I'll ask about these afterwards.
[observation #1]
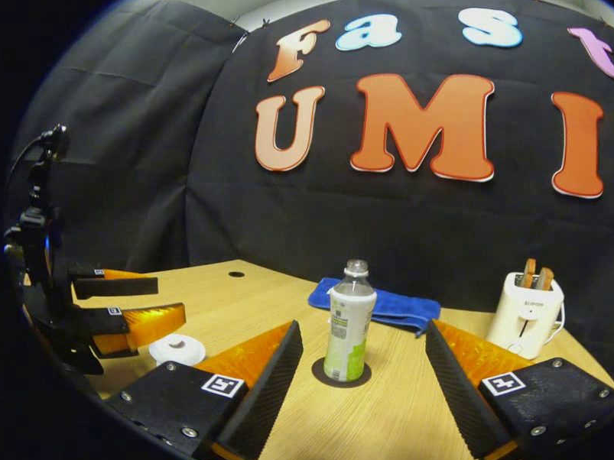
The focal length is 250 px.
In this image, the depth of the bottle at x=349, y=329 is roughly 260 mm.
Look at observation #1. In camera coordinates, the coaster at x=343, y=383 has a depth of 276 mm.
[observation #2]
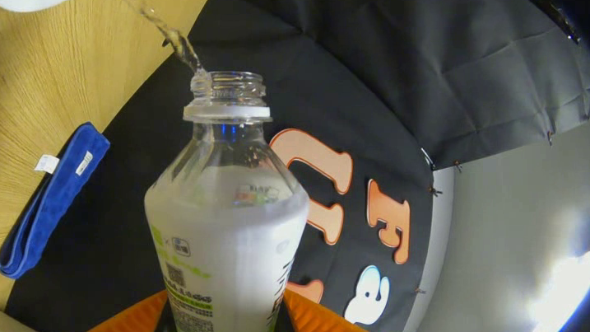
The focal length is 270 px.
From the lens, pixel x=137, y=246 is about 404 mm away.
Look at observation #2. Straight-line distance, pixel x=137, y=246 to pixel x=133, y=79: 382 mm.
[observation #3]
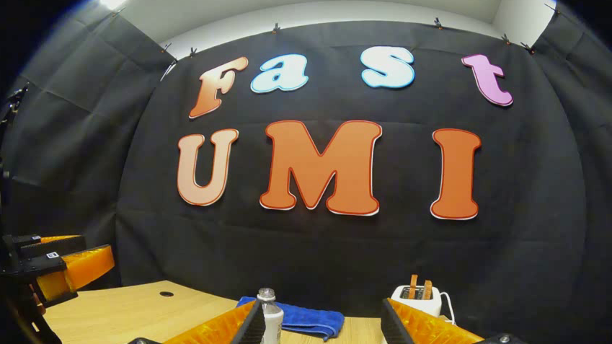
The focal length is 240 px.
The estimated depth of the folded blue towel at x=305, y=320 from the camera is 469 mm.
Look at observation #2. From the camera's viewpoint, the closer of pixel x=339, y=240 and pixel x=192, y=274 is pixel x=192, y=274.
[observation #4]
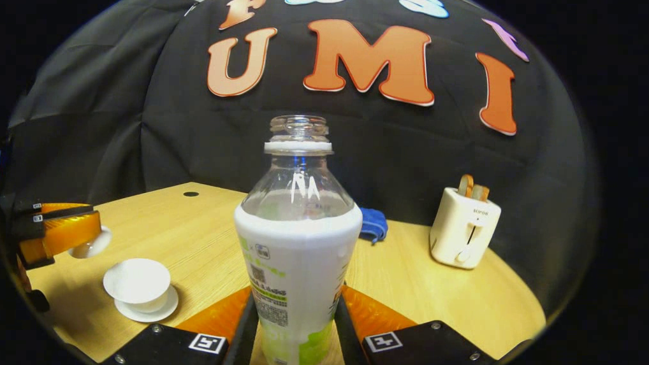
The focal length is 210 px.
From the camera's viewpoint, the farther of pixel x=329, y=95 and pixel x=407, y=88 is pixel x=329, y=95.
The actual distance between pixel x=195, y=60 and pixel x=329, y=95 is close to 561 mm.
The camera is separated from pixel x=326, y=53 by 445 mm.
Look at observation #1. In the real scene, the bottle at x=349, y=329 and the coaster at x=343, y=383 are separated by 113 mm, point to point.
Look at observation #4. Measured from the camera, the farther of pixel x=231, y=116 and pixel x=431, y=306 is pixel x=231, y=116.
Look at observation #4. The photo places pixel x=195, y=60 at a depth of 527 mm.
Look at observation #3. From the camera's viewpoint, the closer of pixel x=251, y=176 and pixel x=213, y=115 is pixel x=251, y=176.
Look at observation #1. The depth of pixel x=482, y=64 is 329 mm.
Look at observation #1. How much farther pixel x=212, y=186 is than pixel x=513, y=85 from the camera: 603 mm.
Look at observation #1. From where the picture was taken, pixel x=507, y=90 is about 311 mm away.
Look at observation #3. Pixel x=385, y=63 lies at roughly 675 mm from the camera.
